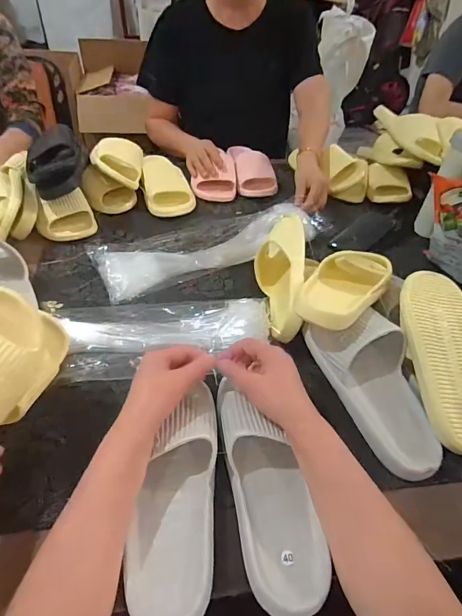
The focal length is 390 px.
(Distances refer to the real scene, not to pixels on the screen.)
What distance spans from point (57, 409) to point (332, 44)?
8.066 ft

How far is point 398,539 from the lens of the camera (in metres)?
0.36

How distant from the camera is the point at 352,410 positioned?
49.2cm

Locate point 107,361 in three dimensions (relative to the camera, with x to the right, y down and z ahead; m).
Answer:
(-0.174, 0.075, 0.546)

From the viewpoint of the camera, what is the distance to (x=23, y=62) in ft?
3.45

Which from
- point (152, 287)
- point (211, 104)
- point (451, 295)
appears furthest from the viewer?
point (211, 104)

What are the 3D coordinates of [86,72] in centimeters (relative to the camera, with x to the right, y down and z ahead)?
(-86.0, -140.1, 231.6)

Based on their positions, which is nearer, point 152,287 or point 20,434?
point 20,434

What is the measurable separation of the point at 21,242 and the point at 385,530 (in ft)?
2.43

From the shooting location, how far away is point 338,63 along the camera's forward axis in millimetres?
2230

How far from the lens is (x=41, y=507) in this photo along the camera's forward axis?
1.388ft

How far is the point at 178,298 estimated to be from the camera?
0.67 m

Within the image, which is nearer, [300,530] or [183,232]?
[300,530]

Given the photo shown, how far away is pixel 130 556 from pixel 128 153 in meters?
0.77

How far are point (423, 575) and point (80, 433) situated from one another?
0.39 meters

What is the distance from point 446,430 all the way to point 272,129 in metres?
0.90

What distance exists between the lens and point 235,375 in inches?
18.22

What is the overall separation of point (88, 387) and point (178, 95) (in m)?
0.88

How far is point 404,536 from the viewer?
35.8 centimetres

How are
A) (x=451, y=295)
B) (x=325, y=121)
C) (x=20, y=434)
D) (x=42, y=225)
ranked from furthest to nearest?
1. (x=325, y=121)
2. (x=42, y=225)
3. (x=451, y=295)
4. (x=20, y=434)

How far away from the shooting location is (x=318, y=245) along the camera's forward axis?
0.79 m

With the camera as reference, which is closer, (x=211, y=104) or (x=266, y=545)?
(x=266, y=545)

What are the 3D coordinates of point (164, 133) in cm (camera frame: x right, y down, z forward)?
(-17.7, -46.7, 104.1)
